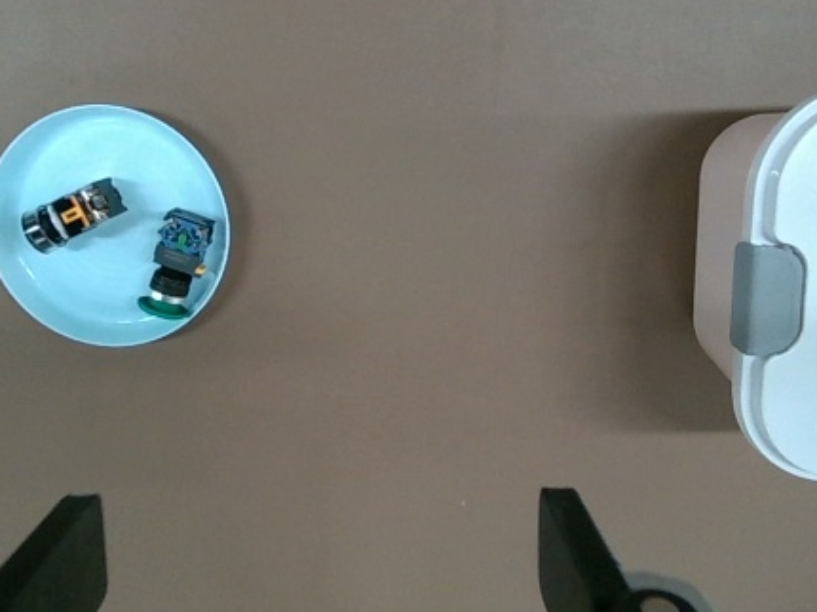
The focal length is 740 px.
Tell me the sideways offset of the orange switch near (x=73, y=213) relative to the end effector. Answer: Left: 8.1 inches.
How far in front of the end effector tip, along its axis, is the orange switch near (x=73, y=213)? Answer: 14.6 inches.
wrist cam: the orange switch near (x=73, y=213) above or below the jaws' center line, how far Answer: Up: 1.6 inches.
